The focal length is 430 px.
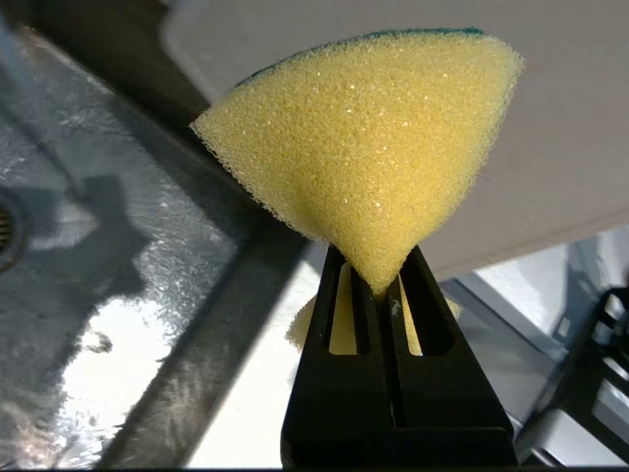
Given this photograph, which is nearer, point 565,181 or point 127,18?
point 565,181

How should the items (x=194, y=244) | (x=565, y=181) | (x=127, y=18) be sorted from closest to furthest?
(x=565, y=181) → (x=127, y=18) → (x=194, y=244)

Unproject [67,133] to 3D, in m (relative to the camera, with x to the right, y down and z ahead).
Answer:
(-0.298, -0.124, 0.529)

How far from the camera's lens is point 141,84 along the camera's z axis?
52.5 cm

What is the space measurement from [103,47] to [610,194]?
0.524 m

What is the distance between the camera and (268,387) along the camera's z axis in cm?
37.7

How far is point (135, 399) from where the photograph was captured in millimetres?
502

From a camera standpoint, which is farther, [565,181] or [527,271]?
[527,271]

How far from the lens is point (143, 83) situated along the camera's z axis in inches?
20.57

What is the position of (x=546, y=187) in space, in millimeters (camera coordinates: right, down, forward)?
(137, -28, 243)

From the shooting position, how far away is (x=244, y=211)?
1.985ft

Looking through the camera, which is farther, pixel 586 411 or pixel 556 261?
pixel 556 261

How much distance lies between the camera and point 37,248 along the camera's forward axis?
1.626 feet

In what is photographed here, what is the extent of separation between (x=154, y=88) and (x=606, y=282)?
2.283ft

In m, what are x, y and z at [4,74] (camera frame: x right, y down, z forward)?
(-0.354, -0.185, 0.503)

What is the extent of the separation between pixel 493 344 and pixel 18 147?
644mm

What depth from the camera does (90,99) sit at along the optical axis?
1.789 ft

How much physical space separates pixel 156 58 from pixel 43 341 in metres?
0.336

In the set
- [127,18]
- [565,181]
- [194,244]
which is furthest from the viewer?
[194,244]

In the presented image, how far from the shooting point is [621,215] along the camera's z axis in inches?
9.56

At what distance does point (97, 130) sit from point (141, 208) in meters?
0.110

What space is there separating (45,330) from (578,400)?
616 mm

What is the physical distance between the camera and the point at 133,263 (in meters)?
0.541
